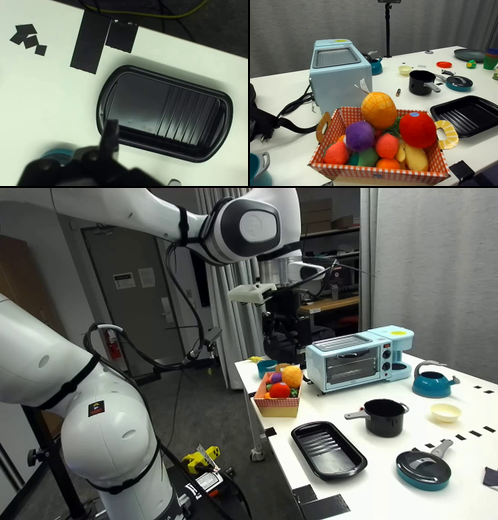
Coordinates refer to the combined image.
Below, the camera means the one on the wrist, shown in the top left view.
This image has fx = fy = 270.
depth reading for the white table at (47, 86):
527 mm
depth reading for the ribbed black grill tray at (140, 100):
530 mm
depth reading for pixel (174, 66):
514 mm
